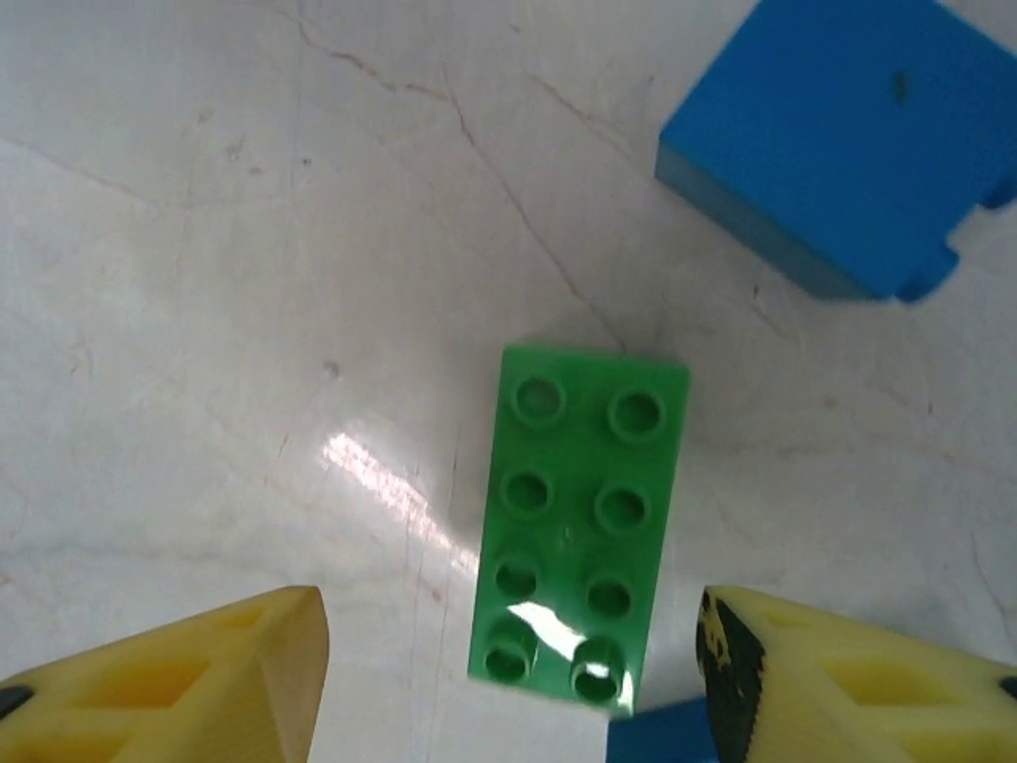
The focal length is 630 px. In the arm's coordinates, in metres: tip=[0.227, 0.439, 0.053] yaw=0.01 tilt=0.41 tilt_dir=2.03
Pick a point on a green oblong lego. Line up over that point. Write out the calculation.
Green oblong lego: pixel (585, 533)
Going straight down, the gripper lands at: (527, 576)
Error right in the picture ≈ 0.009 m
Error up in the picture ≈ 0.008 m
Picture right, in the arm's axes = (cos(yaw), sin(yaw)) = (cos(0.01), sin(0.01)) = (1.000, 0.010)
Picture up, in the arm's axes = (-sin(yaw), cos(yaw)) = (-0.010, 1.000)
Move = error right × picture right + error up × picture up = 0.009 × (1.000, 0.010) + 0.008 × (-0.010, 1.000) = (0.009, 0.008) m
Target = tip + move = (0.227, 0.439) + (0.009, 0.008) = (0.236, 0.447) m
Distance to move = √(0.009² + 0.008²) = 0.012 m
Lined up already (within 0.02 m)? 0.012 < 0.02, so yes
